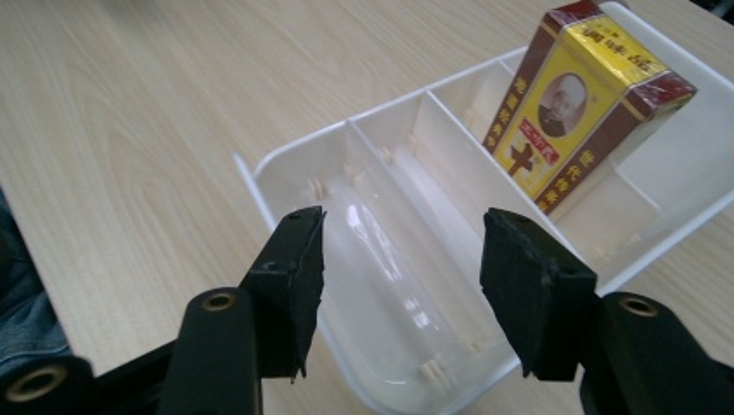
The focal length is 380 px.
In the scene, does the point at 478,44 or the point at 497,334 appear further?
the point at 478,44

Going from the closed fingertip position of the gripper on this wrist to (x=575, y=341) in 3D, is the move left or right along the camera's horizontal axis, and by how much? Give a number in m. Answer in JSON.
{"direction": "right", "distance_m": 0.031}

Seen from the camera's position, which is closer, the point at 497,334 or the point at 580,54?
the point at 580,54

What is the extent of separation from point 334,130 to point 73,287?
171 mm

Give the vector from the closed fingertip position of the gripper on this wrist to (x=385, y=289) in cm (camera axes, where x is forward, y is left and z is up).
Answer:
(10.5, -0.2, -4.1)

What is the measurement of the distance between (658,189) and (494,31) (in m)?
0.195

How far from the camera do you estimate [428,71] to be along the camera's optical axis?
0.311 m

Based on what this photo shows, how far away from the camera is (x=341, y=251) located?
0.743 ft

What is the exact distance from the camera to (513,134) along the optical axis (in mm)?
200

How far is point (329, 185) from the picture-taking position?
0.242 metres

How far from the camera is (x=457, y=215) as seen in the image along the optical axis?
24.3 centimetres

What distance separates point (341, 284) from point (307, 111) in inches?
5.37

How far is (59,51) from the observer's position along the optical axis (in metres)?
0.295

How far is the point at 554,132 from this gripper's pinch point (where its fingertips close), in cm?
10.6

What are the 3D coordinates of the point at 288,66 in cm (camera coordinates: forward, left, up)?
(30.4, 6.3, 11.4)

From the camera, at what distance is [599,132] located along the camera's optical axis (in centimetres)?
15.0

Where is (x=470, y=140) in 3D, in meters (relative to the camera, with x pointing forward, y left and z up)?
(0.204, -0.056, 0.036)

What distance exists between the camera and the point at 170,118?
270mm

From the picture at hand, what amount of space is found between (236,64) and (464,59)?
7.47 inches

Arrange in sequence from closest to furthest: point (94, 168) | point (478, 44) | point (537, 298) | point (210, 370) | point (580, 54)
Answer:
point (210, 370), point (537, 298), point (580, 54), point (94, 168), point (478, 44)

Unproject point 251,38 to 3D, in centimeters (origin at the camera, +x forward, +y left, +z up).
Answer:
(31.6, 9.7, 14.2)

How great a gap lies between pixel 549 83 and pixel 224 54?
0.252m

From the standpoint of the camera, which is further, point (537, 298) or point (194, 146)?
point (194, 146)

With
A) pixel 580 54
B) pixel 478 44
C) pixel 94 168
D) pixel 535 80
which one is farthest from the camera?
pixel 478 44

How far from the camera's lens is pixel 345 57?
312mm

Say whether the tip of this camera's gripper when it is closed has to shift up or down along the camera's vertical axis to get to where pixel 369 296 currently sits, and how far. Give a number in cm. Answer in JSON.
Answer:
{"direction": "down", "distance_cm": 4.5}

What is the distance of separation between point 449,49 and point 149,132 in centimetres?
24.8
